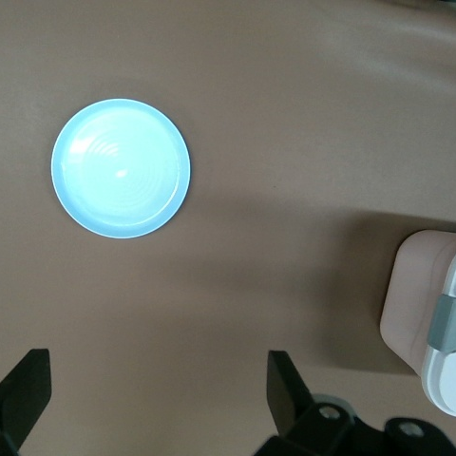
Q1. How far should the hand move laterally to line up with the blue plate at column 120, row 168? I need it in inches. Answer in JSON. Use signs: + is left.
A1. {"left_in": 2.9}

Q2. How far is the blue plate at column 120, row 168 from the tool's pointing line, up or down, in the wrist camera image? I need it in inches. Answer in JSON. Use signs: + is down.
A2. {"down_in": -4.7}

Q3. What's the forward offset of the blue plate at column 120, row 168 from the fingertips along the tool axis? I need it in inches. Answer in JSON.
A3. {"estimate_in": 13.9}

